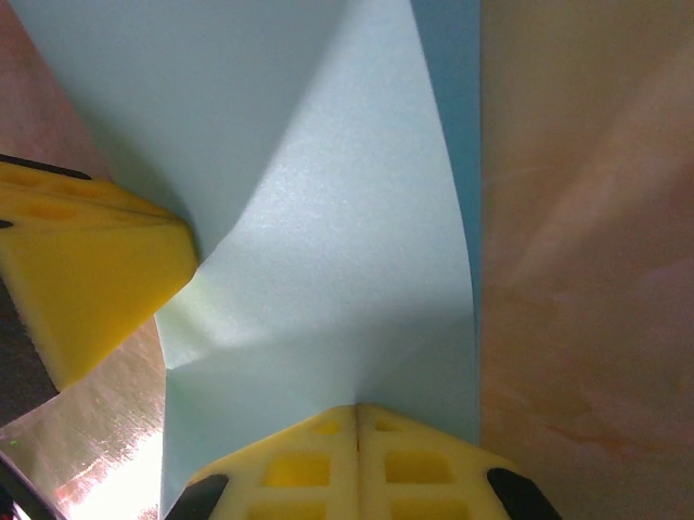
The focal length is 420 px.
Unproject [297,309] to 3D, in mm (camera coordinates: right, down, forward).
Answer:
(-12, 11, 94)

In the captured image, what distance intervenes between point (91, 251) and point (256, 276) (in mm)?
34

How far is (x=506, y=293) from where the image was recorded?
6.7 centimetres

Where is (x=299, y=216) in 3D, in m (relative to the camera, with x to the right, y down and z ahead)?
(-0.010, -0.009, 0.085)

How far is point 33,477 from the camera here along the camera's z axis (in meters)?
0.301

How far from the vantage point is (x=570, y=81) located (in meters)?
0.054

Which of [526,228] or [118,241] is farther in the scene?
[118,241]

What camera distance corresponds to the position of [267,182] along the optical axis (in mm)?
87

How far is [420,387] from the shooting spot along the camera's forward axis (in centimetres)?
8.3

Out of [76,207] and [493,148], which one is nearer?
[493,148]

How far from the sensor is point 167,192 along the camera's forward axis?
0.106 m

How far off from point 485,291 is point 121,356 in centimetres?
13.9

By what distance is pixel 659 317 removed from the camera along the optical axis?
5.7cm

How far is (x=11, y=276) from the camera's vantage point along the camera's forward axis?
0.234 feet

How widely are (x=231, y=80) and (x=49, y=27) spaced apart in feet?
0.233

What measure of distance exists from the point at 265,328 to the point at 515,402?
0.058 meters

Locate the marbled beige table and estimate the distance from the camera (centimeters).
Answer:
(586,238), 5.9 centimeters

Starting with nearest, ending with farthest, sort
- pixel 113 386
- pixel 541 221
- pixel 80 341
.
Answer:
pixel 541 221
pixel 80 341
pixel 113 386
